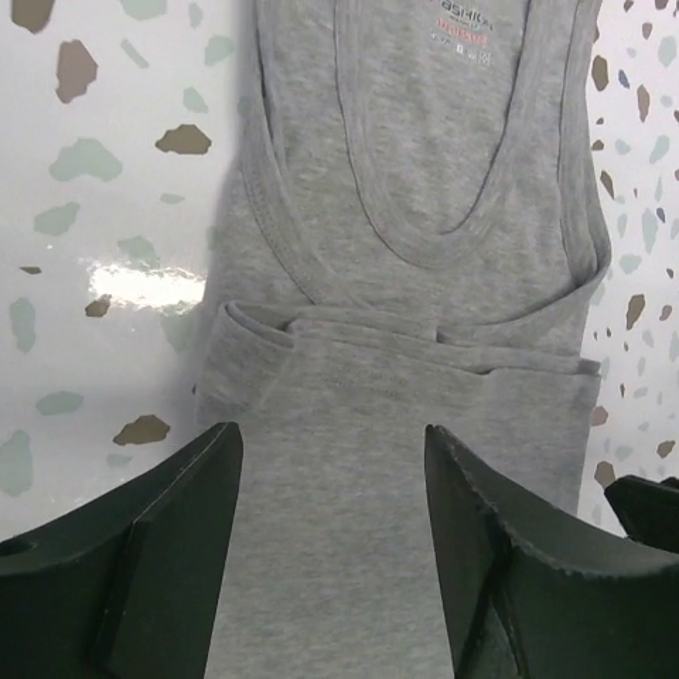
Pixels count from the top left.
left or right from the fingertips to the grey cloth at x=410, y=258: Right
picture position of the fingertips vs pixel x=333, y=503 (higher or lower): Higher
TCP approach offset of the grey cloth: 11.6 centimeters
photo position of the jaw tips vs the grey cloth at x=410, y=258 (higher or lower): Lower
